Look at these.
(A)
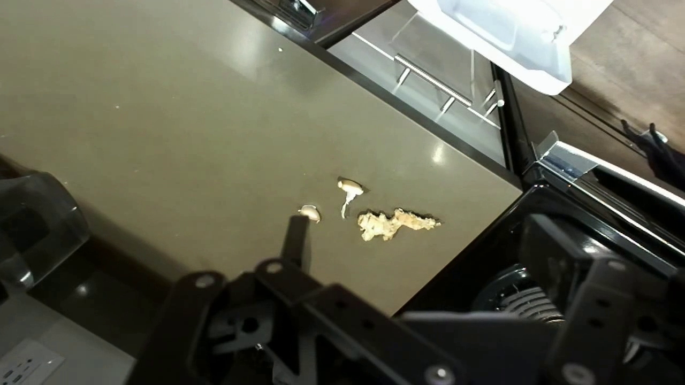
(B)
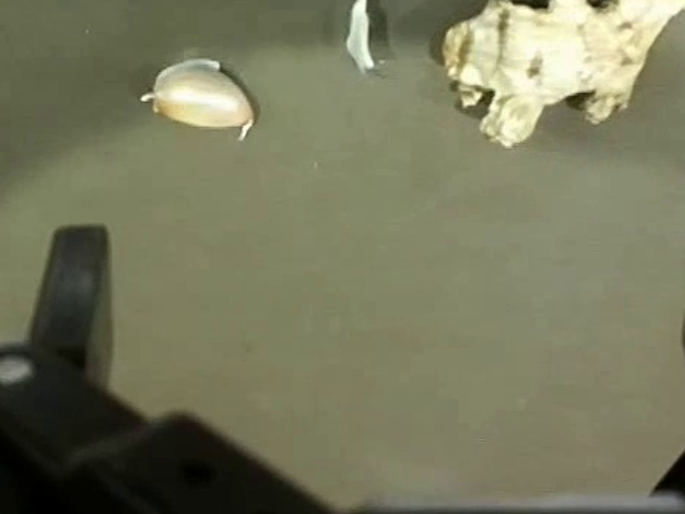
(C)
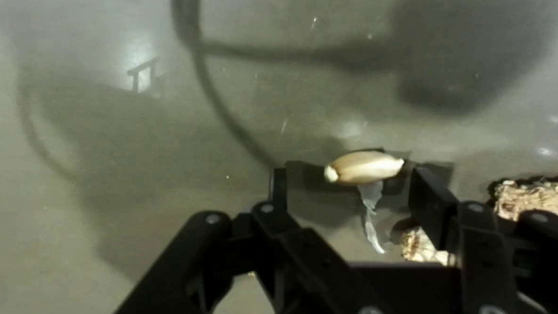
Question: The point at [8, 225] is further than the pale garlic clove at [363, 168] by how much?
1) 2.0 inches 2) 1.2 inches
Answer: 1) 2.0 inches

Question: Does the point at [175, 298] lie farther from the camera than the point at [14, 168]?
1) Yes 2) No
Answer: 2) No

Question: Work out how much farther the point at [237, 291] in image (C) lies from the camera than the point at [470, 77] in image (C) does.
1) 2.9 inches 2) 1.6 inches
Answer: 1) 2.9 inches

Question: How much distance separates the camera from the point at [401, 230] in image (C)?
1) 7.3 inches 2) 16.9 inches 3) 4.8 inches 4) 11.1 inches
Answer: 1) 7.3 inches

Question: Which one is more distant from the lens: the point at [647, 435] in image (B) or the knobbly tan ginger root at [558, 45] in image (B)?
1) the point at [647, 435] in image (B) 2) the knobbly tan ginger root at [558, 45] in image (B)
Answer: 1) the point at [647, 435] in image (B)

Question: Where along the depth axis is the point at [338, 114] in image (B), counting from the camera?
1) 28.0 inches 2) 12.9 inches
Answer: 2) 12.9 inches

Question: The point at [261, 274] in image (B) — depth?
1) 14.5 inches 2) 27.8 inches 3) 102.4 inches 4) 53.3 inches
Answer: 1) 14.5 inches

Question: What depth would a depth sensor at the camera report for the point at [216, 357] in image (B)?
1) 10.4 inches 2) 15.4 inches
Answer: 2) 15.4 inches

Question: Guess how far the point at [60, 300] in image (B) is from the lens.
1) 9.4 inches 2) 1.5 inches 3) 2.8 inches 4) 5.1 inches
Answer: 4) 5.1 inches

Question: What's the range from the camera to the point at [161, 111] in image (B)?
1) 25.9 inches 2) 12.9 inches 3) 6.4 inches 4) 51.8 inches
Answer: 2) 12.9 inches

